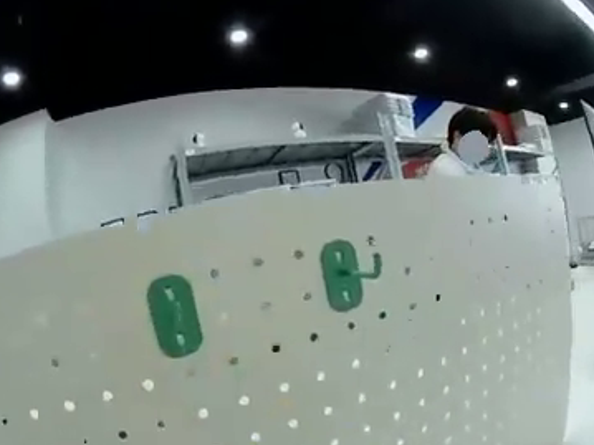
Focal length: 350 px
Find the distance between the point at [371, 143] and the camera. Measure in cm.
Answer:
271 centimeters.
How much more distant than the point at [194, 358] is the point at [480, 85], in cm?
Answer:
369 centimeters.
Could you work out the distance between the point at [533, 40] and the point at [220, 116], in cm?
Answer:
341 centimeters.
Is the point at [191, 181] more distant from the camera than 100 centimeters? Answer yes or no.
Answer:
Yes.
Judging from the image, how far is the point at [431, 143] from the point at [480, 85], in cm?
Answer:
195 centimeters.
